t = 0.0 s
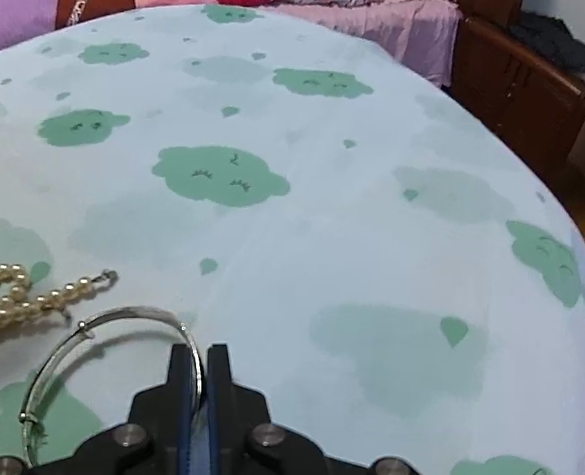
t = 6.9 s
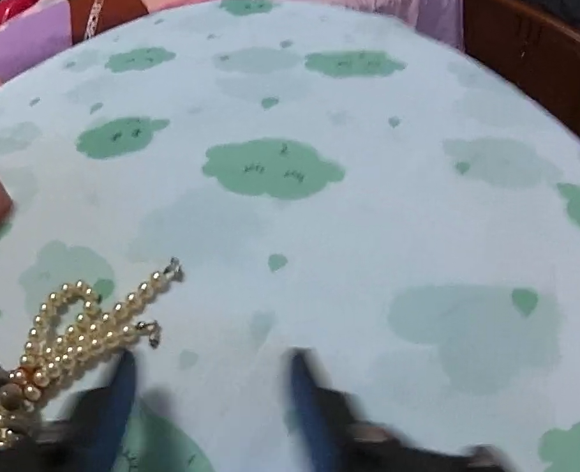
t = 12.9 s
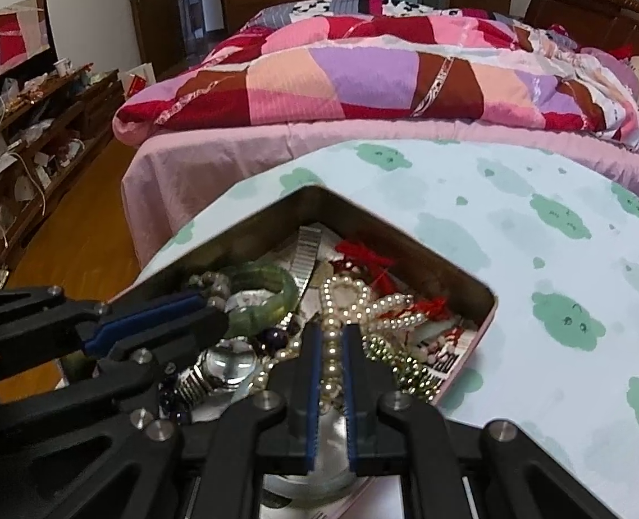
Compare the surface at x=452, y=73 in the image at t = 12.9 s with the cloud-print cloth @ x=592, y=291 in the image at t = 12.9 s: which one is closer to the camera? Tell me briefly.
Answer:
It's the cloud-print cloth @ x=592, y=291 in the image at t = 12.9 s.
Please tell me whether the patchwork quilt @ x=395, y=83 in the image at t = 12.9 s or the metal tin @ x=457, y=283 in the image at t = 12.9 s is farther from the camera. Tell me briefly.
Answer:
The patchwork quilt sits farther back.
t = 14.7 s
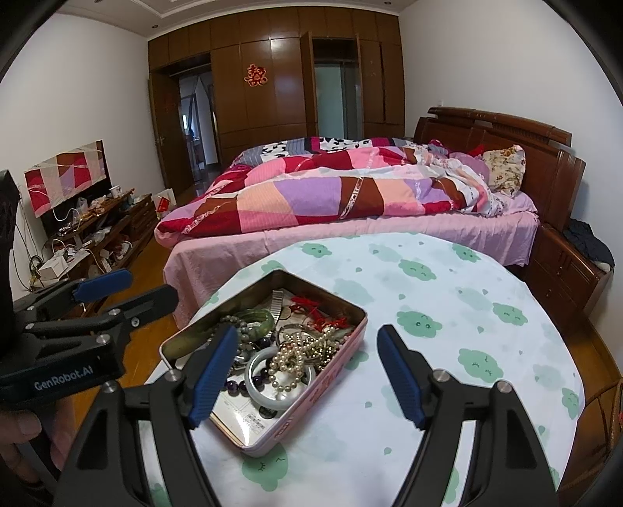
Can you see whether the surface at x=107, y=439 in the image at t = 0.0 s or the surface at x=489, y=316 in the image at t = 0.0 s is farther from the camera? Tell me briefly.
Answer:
The surface at x=489, y=316 in the image at t = 0.0 s lies farther out.
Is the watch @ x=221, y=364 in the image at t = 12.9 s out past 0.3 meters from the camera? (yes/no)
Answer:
No
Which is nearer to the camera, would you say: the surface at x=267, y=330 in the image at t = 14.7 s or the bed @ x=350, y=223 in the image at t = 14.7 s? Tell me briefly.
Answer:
The surface at x=267, y=330 in the image at t = 14.7 s is the nearer one.
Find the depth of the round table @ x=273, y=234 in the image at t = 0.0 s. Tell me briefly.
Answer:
0.173 meters from the camera.
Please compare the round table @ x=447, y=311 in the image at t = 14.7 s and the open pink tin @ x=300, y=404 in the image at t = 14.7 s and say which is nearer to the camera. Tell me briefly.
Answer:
The open pink tin is nearer.
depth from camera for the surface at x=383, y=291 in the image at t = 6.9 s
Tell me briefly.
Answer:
It's about 0.142 meters away.
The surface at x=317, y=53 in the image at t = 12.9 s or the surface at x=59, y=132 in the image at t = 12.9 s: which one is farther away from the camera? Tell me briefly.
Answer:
I'd go with the surface at x=59, y=132 in the image at t = 12.9 s.
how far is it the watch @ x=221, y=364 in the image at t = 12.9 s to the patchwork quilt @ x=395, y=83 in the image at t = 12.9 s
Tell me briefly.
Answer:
That's roughly 0.721 meters.
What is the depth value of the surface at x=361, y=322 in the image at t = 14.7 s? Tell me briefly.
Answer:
It's about 0.249 meters away.
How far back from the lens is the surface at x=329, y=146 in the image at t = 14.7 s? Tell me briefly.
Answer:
Depth: 1.858 meters.
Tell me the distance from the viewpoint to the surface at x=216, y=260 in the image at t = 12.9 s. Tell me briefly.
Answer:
Looks like 0.207 meters.
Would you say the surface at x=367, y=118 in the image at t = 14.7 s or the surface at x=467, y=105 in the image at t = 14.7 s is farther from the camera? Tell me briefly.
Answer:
Farther: the surface at x=367, y=118 in the image at t = 14.7 s
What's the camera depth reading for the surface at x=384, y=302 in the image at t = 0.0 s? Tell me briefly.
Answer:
Close to 0.152 meters.
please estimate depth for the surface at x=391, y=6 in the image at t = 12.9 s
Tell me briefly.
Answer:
Roughly 1.519 meters.
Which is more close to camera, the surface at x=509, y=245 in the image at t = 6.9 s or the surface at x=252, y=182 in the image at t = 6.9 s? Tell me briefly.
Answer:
It's the surface at x=509, y=245 in the image at t = 6.9 s.
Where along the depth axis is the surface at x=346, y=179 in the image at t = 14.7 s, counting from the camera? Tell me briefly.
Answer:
About 0.922 meters from the camera.
